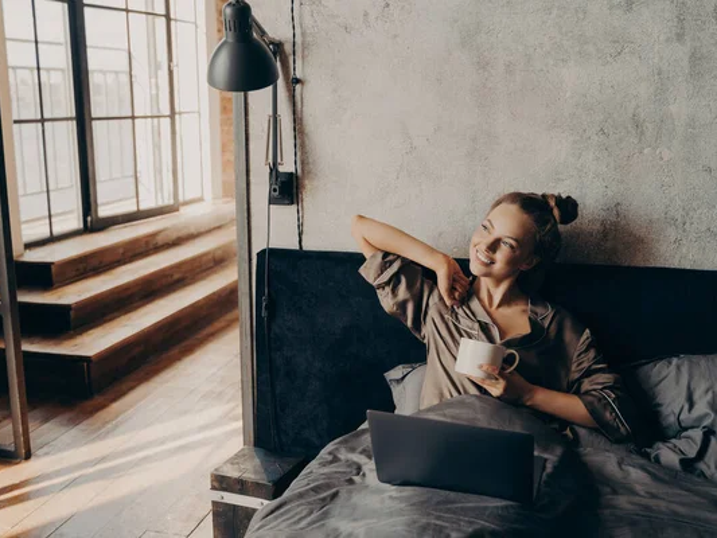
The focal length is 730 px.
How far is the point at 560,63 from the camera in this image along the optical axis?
6.73 feet

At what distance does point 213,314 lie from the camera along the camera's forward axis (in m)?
5.08

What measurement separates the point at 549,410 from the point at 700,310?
21.5 inches

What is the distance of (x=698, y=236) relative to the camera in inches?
81.3

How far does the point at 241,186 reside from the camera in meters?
2.30

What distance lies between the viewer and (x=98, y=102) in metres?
5.05

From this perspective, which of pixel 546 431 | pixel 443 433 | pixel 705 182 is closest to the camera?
pixel 443 433

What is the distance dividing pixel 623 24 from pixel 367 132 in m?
0.77

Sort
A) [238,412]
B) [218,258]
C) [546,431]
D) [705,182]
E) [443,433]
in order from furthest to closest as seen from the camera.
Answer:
[218,258]
[238,412]
[705,182]
[546,431]
[443,433]

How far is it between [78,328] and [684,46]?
316 cm

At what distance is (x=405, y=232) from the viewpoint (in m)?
2.25

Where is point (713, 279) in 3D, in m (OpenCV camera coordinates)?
(0.97, 0.03, 2.01)

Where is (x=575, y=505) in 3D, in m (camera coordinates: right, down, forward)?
(0.45, 0.49, 1.52)

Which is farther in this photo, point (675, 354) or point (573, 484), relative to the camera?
point (675, 354)

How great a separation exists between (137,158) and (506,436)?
4716 mm

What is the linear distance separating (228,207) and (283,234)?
13.7 ft

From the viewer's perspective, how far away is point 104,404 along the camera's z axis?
3.55 meters

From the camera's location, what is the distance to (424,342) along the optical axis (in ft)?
6.84

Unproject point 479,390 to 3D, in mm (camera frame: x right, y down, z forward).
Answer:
(313, 315, 1896)

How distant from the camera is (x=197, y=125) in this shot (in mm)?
6434

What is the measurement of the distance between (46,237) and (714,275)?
12.6 ft

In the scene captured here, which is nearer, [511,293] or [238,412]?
[511,293]

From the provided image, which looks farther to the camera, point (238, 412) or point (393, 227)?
point (238, 412)
